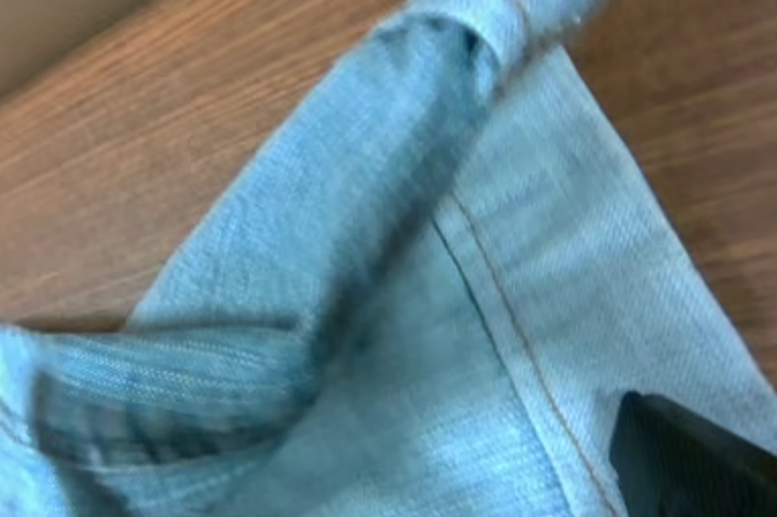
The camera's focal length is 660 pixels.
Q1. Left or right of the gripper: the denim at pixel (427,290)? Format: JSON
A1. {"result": "right"}

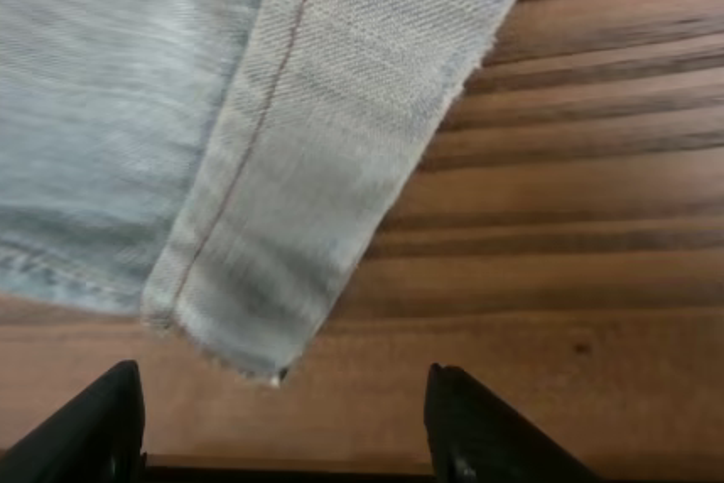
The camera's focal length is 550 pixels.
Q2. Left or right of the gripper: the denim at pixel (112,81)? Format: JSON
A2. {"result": "left"}

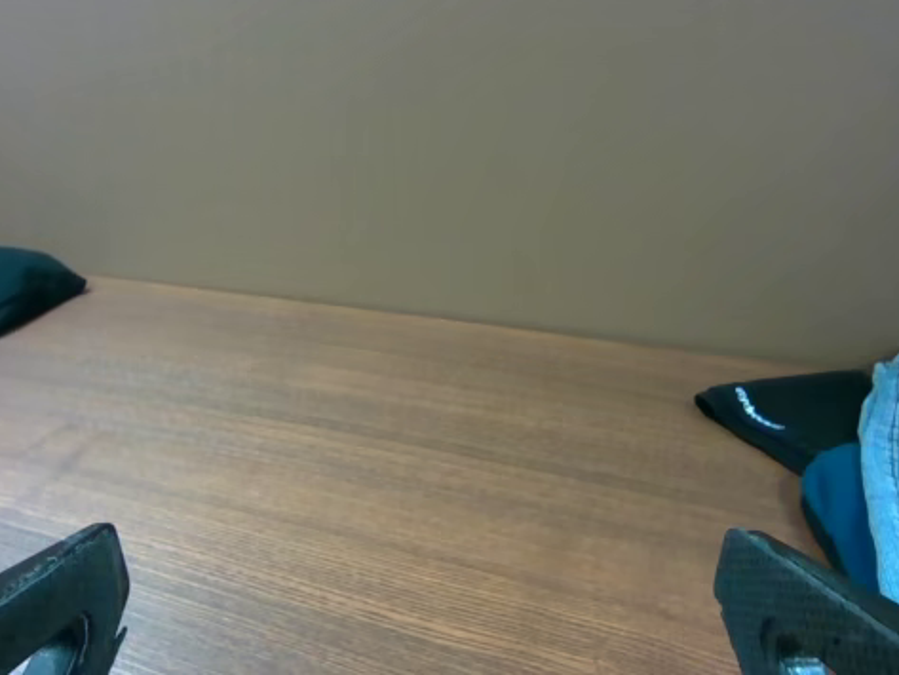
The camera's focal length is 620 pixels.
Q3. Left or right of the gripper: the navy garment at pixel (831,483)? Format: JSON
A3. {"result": "right"}

